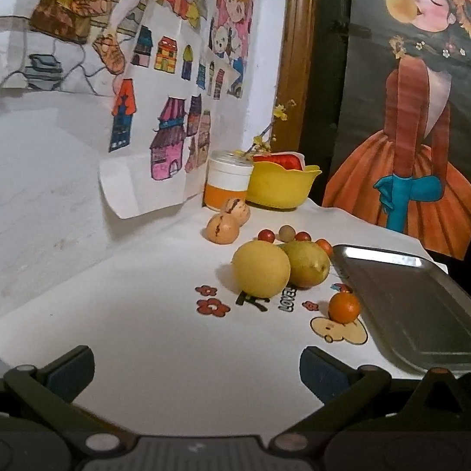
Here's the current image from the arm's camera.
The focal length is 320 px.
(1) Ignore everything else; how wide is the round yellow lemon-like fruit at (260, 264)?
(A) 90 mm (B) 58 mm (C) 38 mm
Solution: (B) 58 mm
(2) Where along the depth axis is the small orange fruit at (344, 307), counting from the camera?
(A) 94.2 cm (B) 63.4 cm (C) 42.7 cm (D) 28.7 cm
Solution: (D) 28.7 cm
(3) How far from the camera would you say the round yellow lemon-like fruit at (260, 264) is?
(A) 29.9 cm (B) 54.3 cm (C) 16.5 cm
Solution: (A) 29.9 cm
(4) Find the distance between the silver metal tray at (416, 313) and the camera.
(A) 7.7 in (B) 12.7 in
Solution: (B) 12.7 in
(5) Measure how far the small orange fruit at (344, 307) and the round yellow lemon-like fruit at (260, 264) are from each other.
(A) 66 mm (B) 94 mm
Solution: (B) 94 mm
